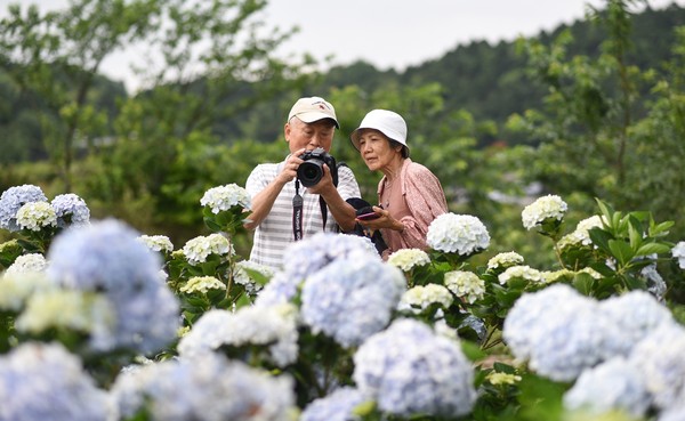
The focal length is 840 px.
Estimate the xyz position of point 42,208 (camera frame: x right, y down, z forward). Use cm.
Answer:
(-112, -1, 315)

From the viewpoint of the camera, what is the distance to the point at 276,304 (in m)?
1.91

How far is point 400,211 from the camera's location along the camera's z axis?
3.53m

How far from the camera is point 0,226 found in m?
3.31

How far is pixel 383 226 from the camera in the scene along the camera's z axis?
3.30 metres

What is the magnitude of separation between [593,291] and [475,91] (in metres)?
30.9

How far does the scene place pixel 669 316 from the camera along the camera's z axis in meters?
1.68

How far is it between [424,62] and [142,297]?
33470 millimetres

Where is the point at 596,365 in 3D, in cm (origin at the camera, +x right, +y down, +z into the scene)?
(48, 29, 158)

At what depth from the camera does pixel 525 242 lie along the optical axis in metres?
10.5

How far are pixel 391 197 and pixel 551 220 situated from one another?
32.9 inches

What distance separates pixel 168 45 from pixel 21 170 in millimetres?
4819

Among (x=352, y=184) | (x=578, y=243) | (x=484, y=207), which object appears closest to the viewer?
(x=578, y=243)

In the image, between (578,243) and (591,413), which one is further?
(578,243)

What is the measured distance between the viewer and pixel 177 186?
1432 cm

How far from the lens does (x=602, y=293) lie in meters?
2.67

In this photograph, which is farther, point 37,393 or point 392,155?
point 392,155

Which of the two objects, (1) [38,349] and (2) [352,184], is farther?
(2) [352,184]

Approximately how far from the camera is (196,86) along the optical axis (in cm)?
1692

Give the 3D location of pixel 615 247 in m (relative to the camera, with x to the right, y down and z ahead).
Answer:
(0.84, 0.11, 2.58)

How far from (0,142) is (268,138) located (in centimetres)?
1229

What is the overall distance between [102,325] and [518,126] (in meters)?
8.68

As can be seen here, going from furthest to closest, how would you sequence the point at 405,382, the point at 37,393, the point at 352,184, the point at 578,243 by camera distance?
the point at 352,184 → the point at 578,243 → the point at 405,382 → the point at 37,393
